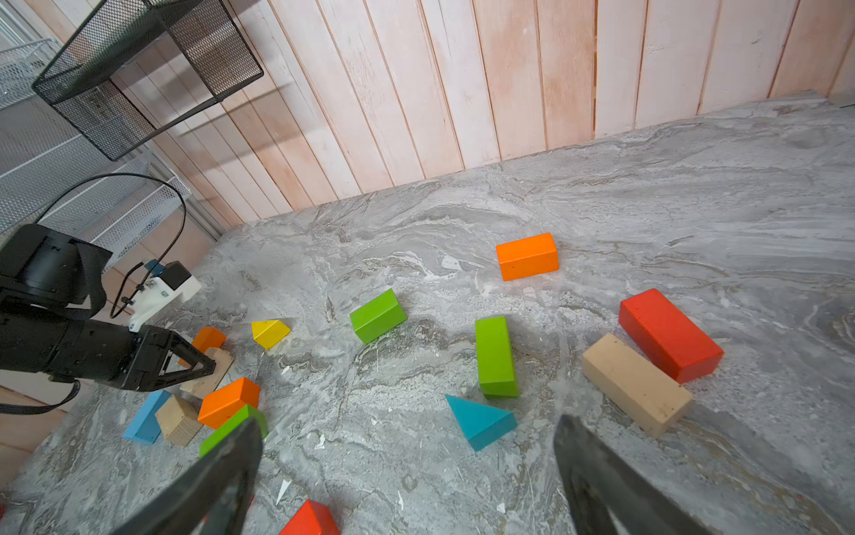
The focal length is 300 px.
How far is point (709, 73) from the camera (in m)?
0.366
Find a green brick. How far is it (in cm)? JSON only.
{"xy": [497, 377], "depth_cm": 24.9}
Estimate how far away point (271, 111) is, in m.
0.593
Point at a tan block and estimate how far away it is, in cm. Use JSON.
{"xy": [637, 385], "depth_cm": 20.6}
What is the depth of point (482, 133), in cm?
49.7
